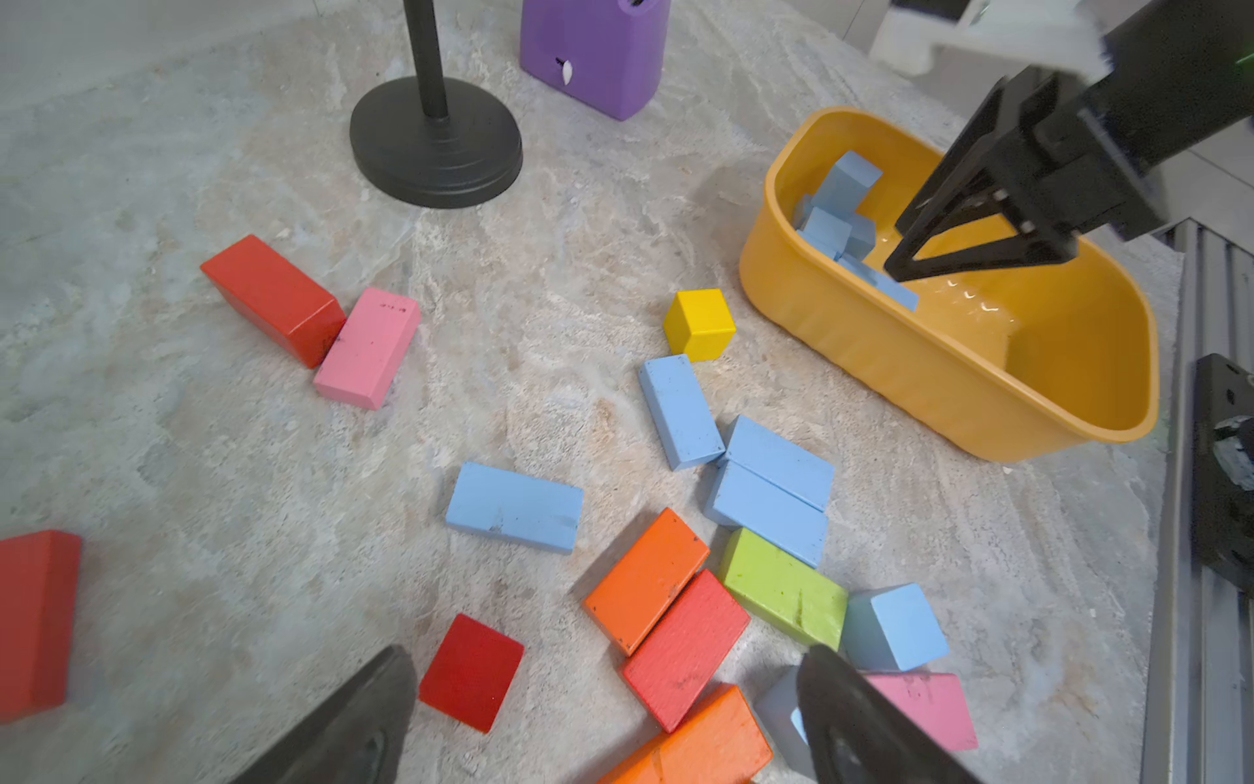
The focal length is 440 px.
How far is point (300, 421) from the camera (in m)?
0.212
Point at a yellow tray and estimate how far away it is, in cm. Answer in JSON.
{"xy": [1029, 341], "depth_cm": 31.1}
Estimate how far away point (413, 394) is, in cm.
22.7
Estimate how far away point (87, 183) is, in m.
0.245
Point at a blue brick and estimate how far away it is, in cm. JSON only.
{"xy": [895, 638], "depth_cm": 19.0}
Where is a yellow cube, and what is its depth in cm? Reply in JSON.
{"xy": [699, 325], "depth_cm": 24.3}
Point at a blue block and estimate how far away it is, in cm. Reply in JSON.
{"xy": [503, 504], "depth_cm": 19.8}
